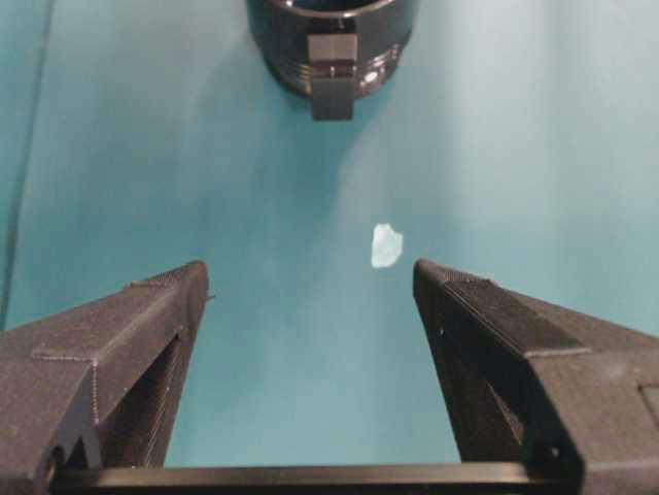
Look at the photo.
Between the spot at <29, 354> and the spot at <594, 271>, what's closest to the camera? Answer: The spot at <29, 354>
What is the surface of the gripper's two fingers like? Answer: The fingers have a dark, finely speckled, grainy surface.
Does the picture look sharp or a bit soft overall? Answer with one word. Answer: Soft
In this picture, how far from the camera is the small pale scrap near <385, 245>? Answer: 26.8 centimetres
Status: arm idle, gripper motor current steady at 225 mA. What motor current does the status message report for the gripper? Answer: 225 mA
Let me check the distance from the spot at <211, 160> to the spot at <401, 75>. Answer: 9.2 centimetres
How much distance lies between the small pale scrap near <385, 245> and the spot at <566, 286>, point to point? Answer: 7.4 centimetres
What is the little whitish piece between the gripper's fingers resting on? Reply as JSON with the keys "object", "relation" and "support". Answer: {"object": "little whitish piece", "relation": "on", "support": "teal surface"}
